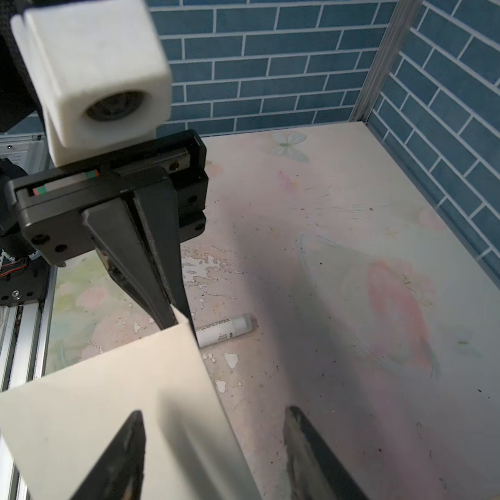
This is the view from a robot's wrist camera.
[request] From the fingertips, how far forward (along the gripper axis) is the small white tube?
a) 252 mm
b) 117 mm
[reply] a)
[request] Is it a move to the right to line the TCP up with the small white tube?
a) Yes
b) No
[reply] a)
